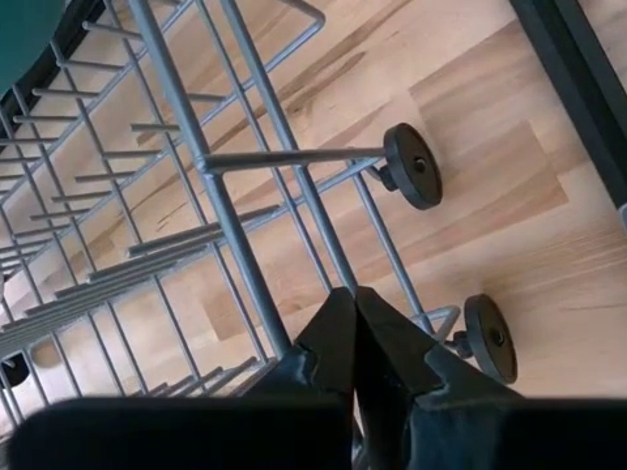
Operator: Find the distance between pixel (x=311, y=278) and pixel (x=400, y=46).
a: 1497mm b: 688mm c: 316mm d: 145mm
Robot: d
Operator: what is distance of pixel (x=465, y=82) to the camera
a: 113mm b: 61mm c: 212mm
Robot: c
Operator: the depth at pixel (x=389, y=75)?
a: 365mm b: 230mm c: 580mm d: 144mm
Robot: b
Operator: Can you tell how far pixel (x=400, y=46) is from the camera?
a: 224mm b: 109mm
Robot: a
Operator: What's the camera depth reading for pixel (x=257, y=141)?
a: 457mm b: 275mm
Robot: b
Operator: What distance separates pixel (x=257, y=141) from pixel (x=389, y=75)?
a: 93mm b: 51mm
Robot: a
